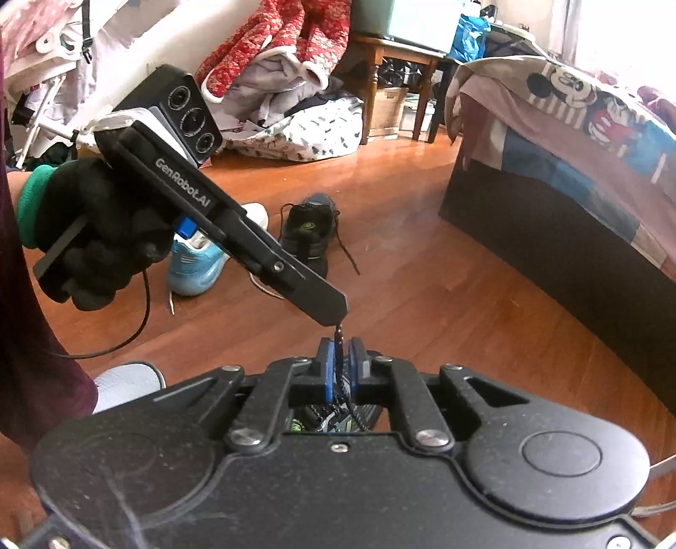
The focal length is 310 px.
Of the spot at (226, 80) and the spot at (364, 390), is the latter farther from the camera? no
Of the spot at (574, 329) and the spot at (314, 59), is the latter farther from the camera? yes
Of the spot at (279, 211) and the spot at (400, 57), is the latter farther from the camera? yes
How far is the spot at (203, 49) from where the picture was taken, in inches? 34.6
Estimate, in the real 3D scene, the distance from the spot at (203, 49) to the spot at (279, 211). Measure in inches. 31.1
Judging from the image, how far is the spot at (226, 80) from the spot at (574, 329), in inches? 45.8
